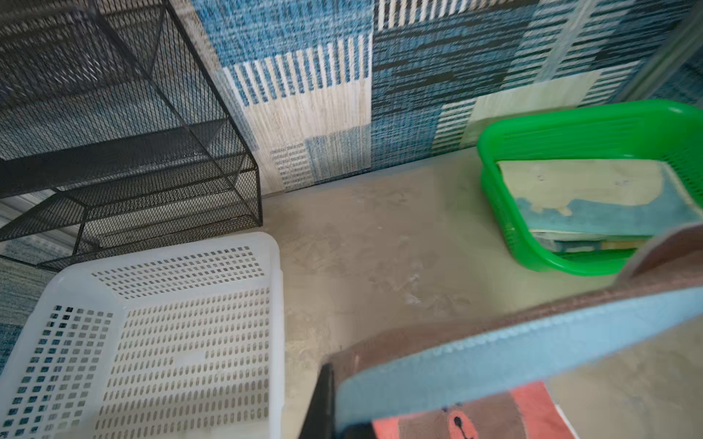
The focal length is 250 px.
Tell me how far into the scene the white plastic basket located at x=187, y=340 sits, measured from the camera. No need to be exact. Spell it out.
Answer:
Three hundred ninety-six millimetres.
